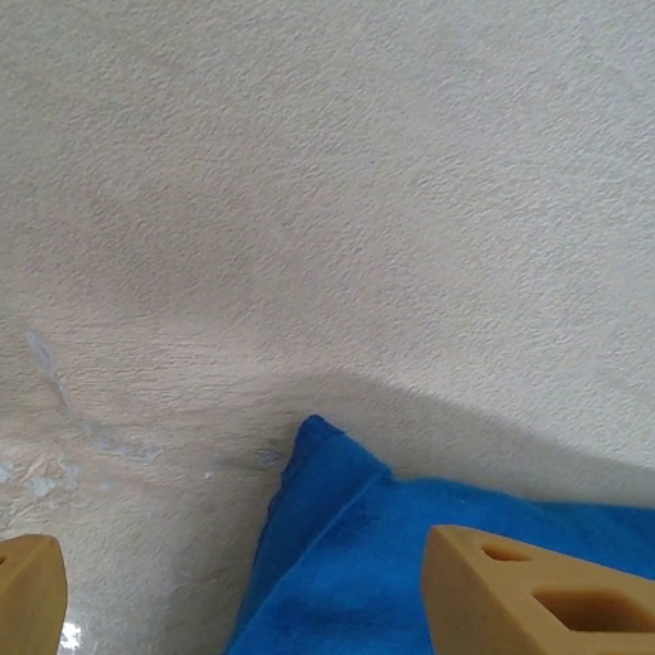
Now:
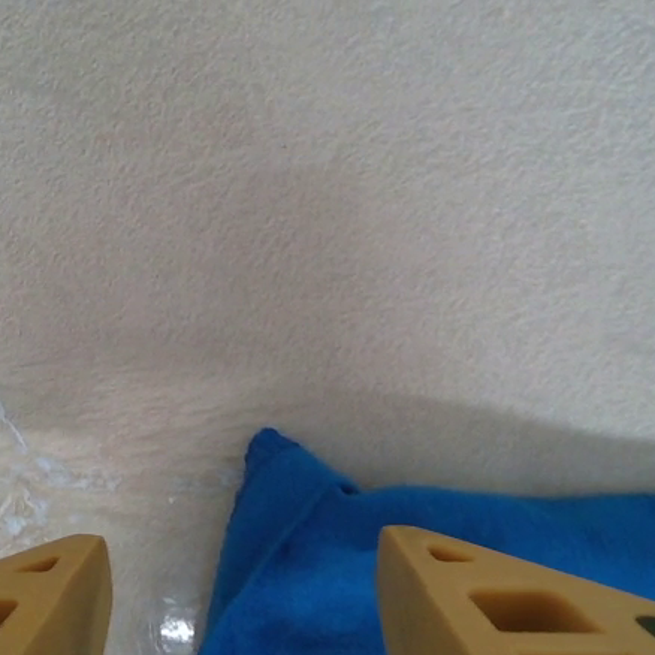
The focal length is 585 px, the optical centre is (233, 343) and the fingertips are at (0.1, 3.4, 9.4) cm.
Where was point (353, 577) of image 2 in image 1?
[382, 561]
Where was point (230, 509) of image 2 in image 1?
[271, 489]
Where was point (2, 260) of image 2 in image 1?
[83, 218]
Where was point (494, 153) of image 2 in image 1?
[540, 202]
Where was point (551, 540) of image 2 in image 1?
[554, 537]
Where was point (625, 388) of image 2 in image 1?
[604, 415]
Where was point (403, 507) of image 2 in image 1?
[435, 499]
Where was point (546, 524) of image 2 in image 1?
[550, 522]
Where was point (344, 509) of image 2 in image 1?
[383, 497]
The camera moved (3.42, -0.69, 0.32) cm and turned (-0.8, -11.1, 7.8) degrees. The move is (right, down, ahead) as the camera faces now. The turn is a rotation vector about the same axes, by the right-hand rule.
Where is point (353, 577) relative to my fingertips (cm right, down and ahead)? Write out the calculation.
Same point in image 1: (382, 561)
Lens distortion: small
With the camera's turn undone = (382, 561) rotated by (0.8, 11.1, -7.8) degrees = (540, 536)
Shift in x = 540 - 353 = 187 px
Pixels from centre = 540 - 233 = 307 px
Depth = (focal length * move right - pixels from centre * move ahead) / shift = (585 * 3.42 - 307 * 0.32) / 187 = (2000.7 - 98.24) / 187 = 1902.46 / 187 = 10.2 cm
Right of the camera = (x - centre x) * depth / focal length = (353 - 233) * 10.2 / 585 = 2.1 cm
Down from the camera = (y - centre y) * depth / focal length = (577 - 343) * 10.2 / 585 = 4.1 cm
Offset = (right, down, depth) - fingertips = (2.1, 4.1, 10.2) - (0.1, 3.4, 9.4) = (2.0, 0.7, 0.8) cm
Between the fingers? maybe
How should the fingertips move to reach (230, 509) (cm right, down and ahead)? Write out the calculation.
Same point in image 1: (271, 489)
Lens distortion: small
With the camera's turn undone = (271, 489) rotated by (0.8, 11.1, -7.8) degrees = (407, 471)
Shift in x = 407 - 230 = 177 px
Pixels from centre = 407 - 233 = 174 px
Depth = (focal length * move right - pixels from centre * move ahead) / shift = (585 * 3.42 - 174 * 0.32) / 177 = (2000.7 - 55.68) / 177 = 1945.02 / 177 = 11.0 cm
Right of the camera = (x - centre x) * depth / focal length = (230 - 233) * 11.0 / 585 = -0.1 cm
Down from the camera = (y - centre y) * depth / focal length = (509 - 343) * 11.0 / 585 = 3.1 cm
Offset = (right, down, depth) - fingertips = (-0.1, 3.1, 11.0) - (0.1, 3.4, 9.4) = (-0.2, -0.3, 1.6) cm
Between the fingers? no
